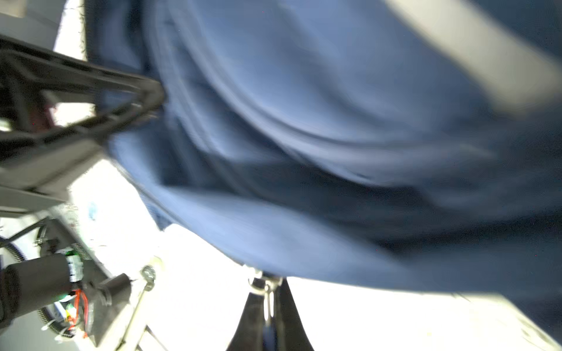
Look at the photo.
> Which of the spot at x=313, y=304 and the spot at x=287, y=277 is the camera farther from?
Probably the spot at x=313, y=304.
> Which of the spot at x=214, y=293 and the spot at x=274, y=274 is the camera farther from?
Probably the spot at x=214, y=293.
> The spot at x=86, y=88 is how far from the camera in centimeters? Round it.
11 cm, roughly.
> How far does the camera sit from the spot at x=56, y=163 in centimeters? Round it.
It's about 9 cm away.
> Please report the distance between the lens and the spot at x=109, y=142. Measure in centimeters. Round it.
Approximately 10 cm.
